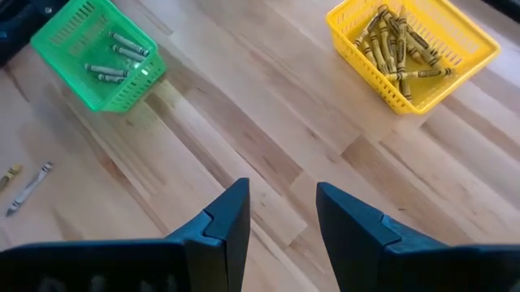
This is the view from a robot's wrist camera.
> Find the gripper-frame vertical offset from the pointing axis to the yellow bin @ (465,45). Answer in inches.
It's 2.3 in up.
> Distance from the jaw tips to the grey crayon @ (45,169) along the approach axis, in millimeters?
Something like 242 mm.
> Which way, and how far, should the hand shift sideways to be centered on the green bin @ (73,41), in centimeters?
Should be 29.1 cm left.
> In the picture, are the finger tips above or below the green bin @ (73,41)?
In the picture, the finger tips are below the green bin @ (73,41).
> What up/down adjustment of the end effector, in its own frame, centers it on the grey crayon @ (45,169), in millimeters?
It's 107 mm down.
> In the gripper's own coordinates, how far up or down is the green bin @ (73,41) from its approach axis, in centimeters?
It's 6.5 cm up.
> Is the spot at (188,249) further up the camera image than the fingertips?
No.
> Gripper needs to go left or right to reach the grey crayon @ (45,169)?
Left.
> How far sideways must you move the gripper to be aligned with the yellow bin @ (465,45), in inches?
It comes to 8.5 in right.
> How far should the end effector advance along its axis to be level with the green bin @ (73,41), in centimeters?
31.4 cm forward.
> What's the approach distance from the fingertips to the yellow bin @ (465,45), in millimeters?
Estimated 222 mm.
